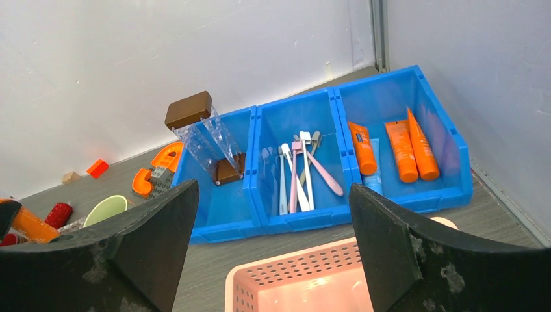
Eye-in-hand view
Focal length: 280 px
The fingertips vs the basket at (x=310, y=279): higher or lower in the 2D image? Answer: The fingertips are higher in the 2D image.
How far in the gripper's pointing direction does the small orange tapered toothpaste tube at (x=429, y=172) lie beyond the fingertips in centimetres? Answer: 18.1 centimetres from the fingertips.
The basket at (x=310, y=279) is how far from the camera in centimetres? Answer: The camera is 41.6 centimetres from the basket at (x=310, y=279).
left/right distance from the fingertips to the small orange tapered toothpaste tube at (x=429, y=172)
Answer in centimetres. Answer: Something like 24.4 centimetres right.
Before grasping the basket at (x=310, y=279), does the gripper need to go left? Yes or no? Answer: no
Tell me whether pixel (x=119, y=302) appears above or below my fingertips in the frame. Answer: Pixel (x=119, y=302) appears below the fingertips in the frame.
